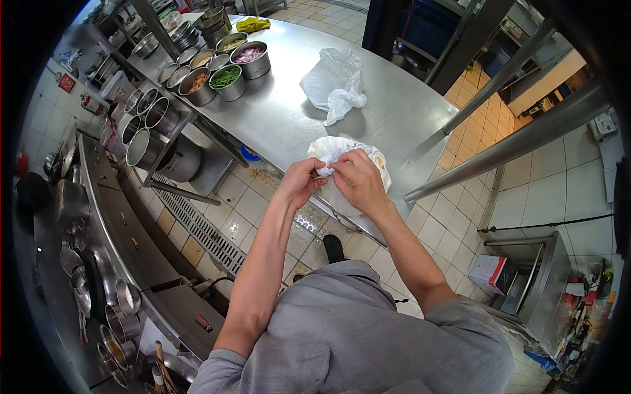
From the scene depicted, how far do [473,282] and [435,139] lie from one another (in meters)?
1.415

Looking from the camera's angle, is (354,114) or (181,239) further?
(181,239)

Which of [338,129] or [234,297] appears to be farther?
[338,129]

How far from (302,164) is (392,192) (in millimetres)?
296

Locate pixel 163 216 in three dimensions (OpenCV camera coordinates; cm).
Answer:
(-139.8, 7.6, 137.2)

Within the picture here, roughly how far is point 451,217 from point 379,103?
120.3 centimetres

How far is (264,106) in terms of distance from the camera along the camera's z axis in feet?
1.932

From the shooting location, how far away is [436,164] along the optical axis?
0.559m

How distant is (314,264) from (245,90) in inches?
44.21

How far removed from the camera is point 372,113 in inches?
22.69

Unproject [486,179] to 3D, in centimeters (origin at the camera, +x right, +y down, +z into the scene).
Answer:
(147.5, -25.5, 135.1)

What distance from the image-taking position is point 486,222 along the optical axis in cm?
124.0

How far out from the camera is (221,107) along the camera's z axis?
60.2cm

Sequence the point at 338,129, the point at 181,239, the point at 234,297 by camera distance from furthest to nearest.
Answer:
1. the point at 181,239
2. the point at 338,129
3. the point at 234,297

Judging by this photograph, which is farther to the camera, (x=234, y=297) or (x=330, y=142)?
(x=330, y=142)

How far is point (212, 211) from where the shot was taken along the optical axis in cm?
141.6

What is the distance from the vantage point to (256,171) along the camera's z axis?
143.8cm

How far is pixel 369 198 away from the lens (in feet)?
1.155

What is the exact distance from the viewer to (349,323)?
0.780ft

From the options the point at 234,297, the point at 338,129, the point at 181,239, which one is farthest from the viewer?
the point at 181,239

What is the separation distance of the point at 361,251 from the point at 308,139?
3.216 ft

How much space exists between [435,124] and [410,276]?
0.519 meters

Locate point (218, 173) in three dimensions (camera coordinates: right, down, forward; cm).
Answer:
(-72.4, -23.7, 126.4)
